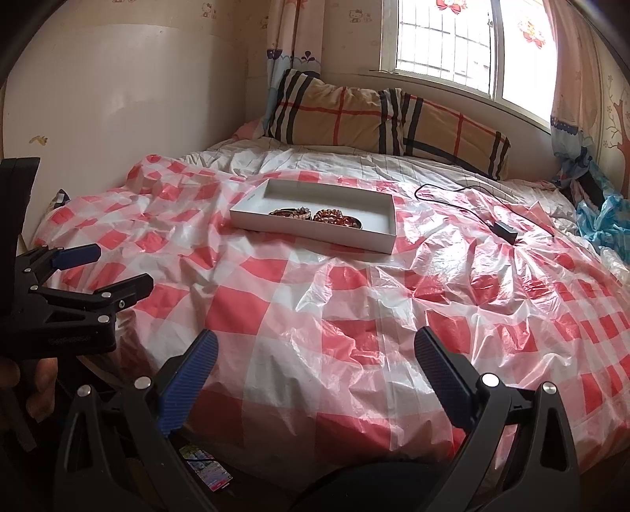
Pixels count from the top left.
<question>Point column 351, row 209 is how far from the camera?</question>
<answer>Around 50.5 centimeters.</answer>
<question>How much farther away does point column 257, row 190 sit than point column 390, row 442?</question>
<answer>Point column 257, row 190 sits 36.4 centimeters further back.</answer>
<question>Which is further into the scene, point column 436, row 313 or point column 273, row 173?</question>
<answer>Point column 273, row 173 lies farther out.</answer>
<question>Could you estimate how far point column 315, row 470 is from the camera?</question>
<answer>Roughly 14.0 centimeters.</answer>
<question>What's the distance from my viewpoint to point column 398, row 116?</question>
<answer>Around 93.2 centimeters.</answer>
